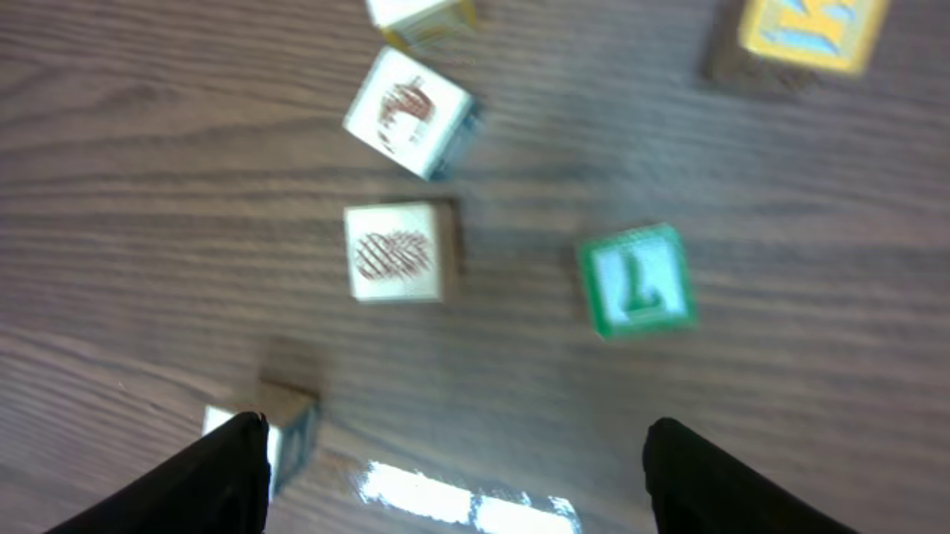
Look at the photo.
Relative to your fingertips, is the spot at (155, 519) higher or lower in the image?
Lower.
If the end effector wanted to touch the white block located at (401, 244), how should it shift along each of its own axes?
Left 2.2 cm, up 1.3 cm and forward 7.1 cm.
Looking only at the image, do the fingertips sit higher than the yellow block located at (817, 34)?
No.
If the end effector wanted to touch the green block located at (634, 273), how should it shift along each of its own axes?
Right 4.8 cm, up 1.0 cm and forward 5.6 cm.
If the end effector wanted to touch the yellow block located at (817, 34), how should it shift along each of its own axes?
Right 9.1 cm, up 7.4 cm and forward 6.9 cm.
